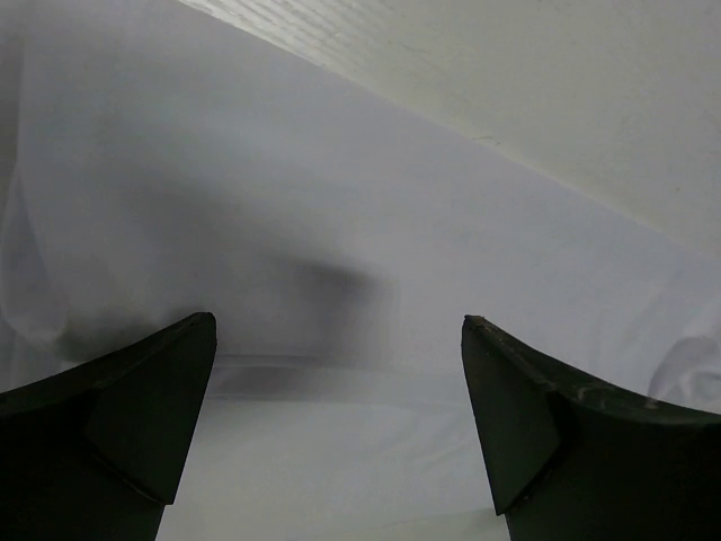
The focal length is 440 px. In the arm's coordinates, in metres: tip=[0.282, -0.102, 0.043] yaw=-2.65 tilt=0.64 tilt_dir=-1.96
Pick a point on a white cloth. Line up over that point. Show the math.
White cloth: at (201, 171)
Going straight down, the gripper lands at: (298, 284)
Offset right in the picture: about -0.030 m
Offset up in the picture: about 0.049 m
Picture right, in the arm's axes = (cos(yaw), sin(yaw)) = (cos(-2.65), sin(-2.65)) = (-0.882, -0.472)
Picture up, in the arm's axes = (-sin(yaw), cos(yaw)) = (0.472, -0.882)
Move = offset right * picture right + offset up * picture up = -0.030 * (-0.882, -0.472) + 0.049 * (0.472, -0.882) = (0.050, -0.029) m
Goal = tip + move = (0.282, -0.102) + (0.050, -0.029) = (0.332, -0.131) m
Length of the move = sqrt(0.050^2 + (-0.029)^2) = 0.058 m
Lined up before moving (within 0.02 m)? 0.058 >= 0.02, so no
